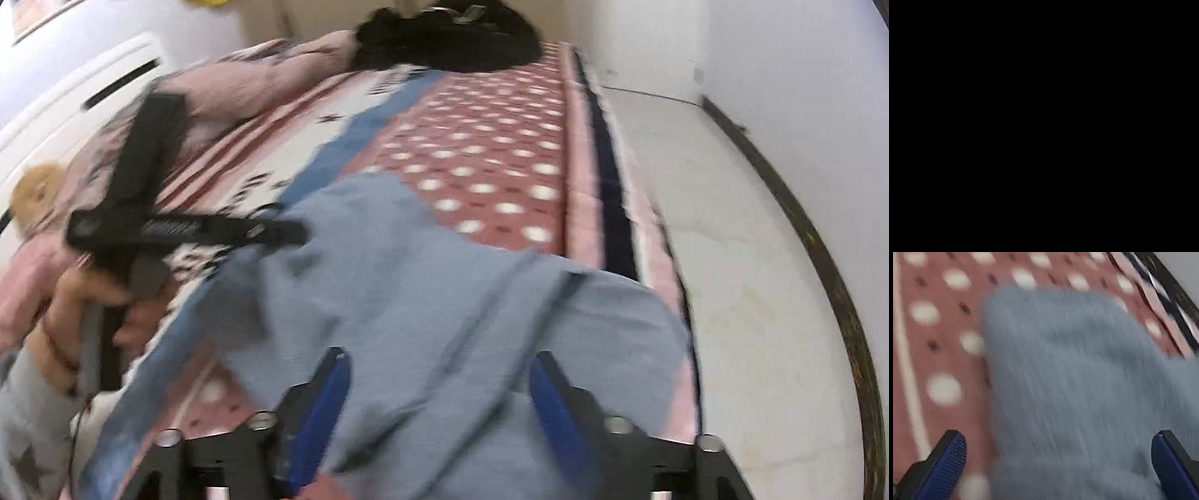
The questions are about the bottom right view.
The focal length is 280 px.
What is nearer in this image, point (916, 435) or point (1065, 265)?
point (916, 435)

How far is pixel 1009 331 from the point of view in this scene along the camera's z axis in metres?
0.15

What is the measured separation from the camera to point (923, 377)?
0.518 ft

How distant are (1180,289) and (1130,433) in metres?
1.58

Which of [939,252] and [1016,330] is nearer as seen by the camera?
[1016,330]

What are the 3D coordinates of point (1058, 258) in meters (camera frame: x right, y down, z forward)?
(0.012, -0.119, 0.269)

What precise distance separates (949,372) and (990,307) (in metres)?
0.05

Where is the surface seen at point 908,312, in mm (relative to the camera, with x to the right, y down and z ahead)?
(-96, -43, 176)

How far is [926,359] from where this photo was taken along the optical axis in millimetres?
164

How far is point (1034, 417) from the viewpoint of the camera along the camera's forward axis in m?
0.13

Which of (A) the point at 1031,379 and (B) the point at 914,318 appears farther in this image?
(B) the point at 914,318

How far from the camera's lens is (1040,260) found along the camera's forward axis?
0.26 meters

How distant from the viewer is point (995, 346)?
15.2cm

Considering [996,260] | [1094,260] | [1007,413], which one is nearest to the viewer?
[1007,413]

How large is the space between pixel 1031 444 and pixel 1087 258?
0.784 feet

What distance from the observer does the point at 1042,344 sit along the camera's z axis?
0.505ft

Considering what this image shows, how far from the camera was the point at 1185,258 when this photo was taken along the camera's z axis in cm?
136.6

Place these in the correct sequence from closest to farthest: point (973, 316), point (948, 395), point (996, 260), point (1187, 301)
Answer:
point (948, 395)
point (973, 316)
point (996, 260)
point (1187, 301)

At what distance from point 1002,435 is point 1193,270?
1607 mm

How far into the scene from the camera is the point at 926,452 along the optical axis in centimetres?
13.7

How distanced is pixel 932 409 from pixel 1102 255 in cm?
27.0

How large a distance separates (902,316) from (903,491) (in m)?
0.13

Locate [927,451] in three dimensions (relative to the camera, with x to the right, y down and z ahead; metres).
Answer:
(-0.063, 0.041, 0.137)
